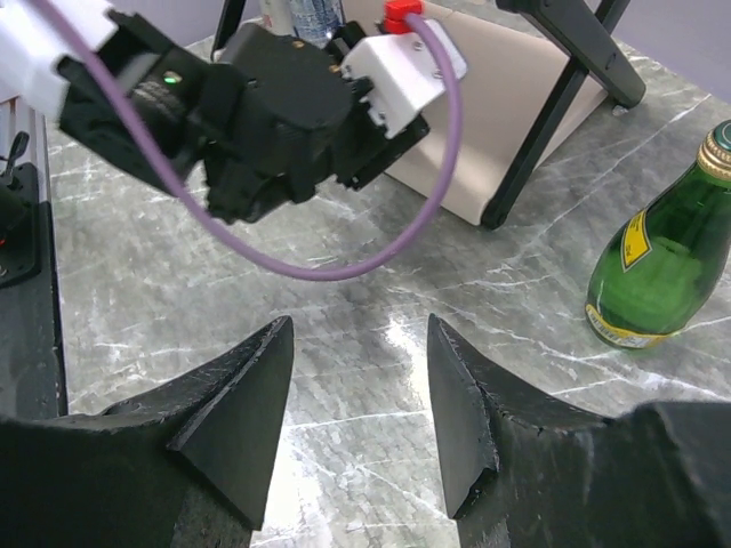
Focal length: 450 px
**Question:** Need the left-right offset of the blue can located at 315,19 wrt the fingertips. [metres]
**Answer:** left 0.056 m

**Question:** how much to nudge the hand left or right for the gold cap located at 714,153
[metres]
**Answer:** right 0.164 m

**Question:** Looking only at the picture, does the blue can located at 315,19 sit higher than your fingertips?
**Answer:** yes

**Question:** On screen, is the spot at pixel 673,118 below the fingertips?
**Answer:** no

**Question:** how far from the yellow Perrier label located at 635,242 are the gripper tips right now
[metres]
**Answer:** about 0.203 m

